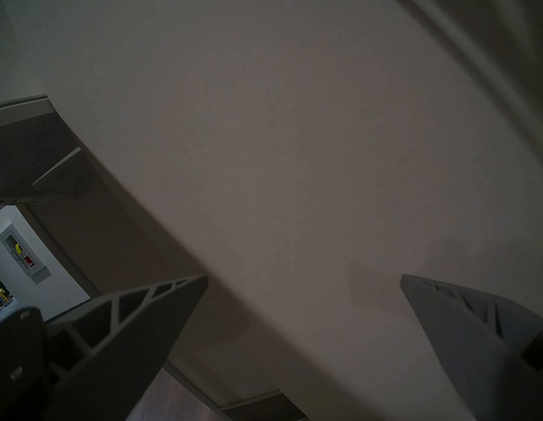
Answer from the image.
Question: Estimate depth: the surface at 337,272. Roughly is fine.
Answer: about 334 mm

Question: Checking: how far is the surface at 228,306 from my camera right now? Roughly is fine.
Answer: about 365 mm

Question: Distance from camera: which is greater, the surface at 361,187 or the surface at 62,295?
Answer: the surface at 62,295

Question: Which is closer to where the photo was taken from, the surface at 376,221 or the surface at 375,23?
Answer: the surface at 375,23

Question: Determine whether the surface at 213,116 is positioned at a distance of less than 100 mm from the camera.
Answer: no

